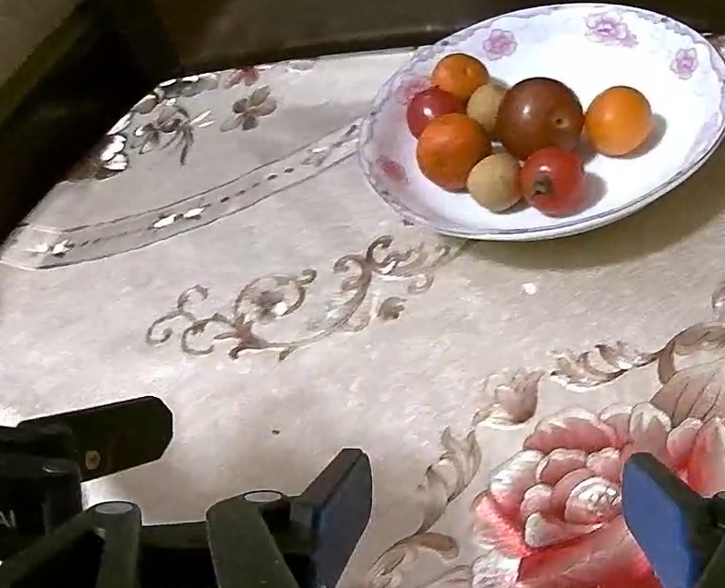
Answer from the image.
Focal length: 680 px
more distant of the spot at pixel (215, 117) / the spot at pixel (465, 513):
the spot at pixel (215, 117)
the spot at pixel (9, 268) ↔ the spot at pixel (522, 33) distance:
0.361 m
nearest pick (the spot at pixel (592, 461), the spot at pixel (522, 33)):
the spot at pixel (592, 461)
the spot at pixel (290, 337) depth (from camera):
0.315 m
distance from the spot at pixel (215, 117) to the spot at pixel (290, 337):
0.220 m
the spot at pixel (9, 268) z-depth:
0.421 m
distance from camera to the spot at pixel (38, 4):
0.460 m
